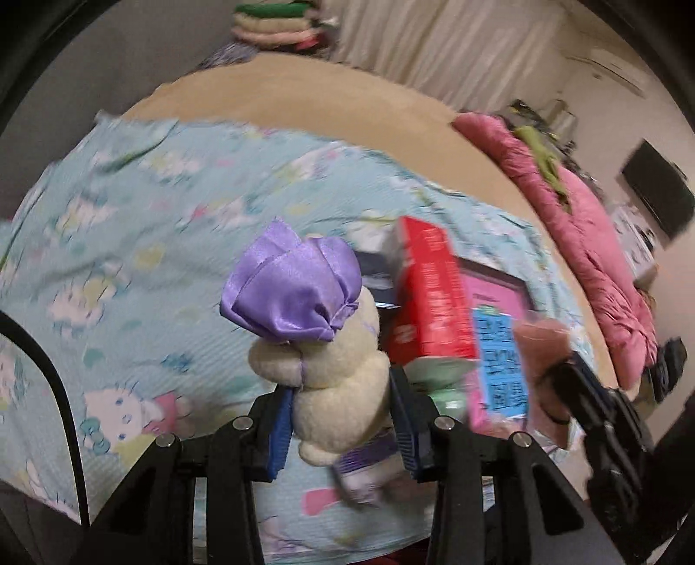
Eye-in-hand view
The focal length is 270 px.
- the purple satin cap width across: 4.7 centimeters
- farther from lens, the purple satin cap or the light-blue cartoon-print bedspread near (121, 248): the light-blue cartoon-print bedspread
